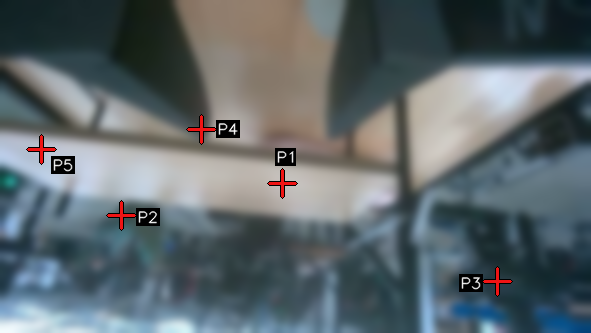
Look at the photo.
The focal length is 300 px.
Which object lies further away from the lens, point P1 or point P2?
Point P2.
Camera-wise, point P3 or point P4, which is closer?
Point P4.
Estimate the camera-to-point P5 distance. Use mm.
262mm.
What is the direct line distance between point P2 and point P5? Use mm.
345mm.
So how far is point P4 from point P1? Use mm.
200mm.
